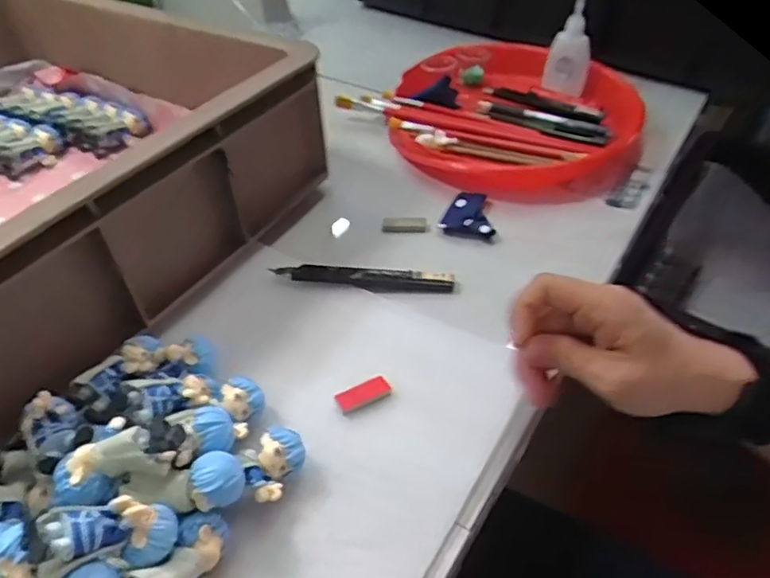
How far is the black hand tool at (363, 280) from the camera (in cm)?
45.9
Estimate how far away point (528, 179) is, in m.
0.589
